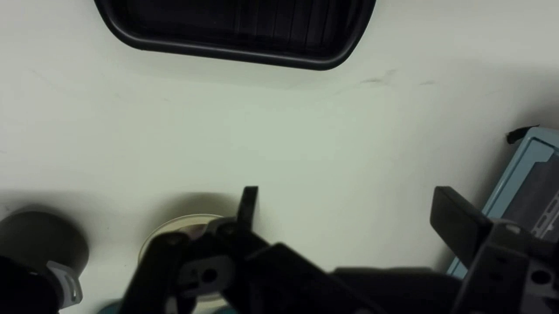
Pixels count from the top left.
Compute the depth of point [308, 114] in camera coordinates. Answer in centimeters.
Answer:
It's roughly 37.9 cm from the lens.
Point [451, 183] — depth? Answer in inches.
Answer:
Close to 17.8 in.
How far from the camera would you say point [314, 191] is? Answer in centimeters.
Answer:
The camera is 42.9 cm from point [314, 191].
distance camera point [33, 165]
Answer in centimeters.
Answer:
Around 36.1 cm.
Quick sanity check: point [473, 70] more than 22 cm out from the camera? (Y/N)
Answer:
Y
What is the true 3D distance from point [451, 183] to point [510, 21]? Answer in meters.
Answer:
It comes to 0.211 m.
